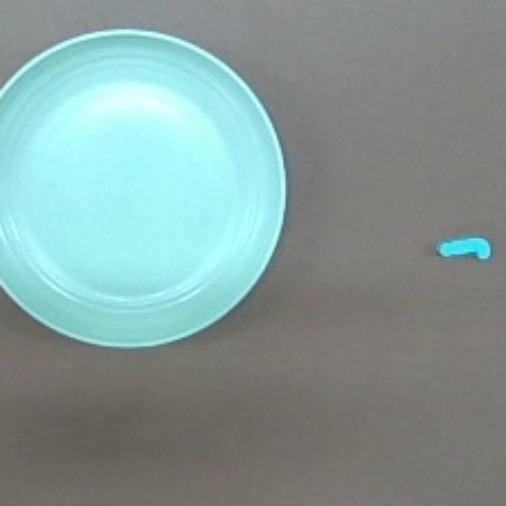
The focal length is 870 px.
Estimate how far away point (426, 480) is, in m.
0.601
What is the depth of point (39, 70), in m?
0.530
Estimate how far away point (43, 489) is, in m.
0.604
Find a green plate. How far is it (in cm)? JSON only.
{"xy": [127, 165], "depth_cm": 55.6}
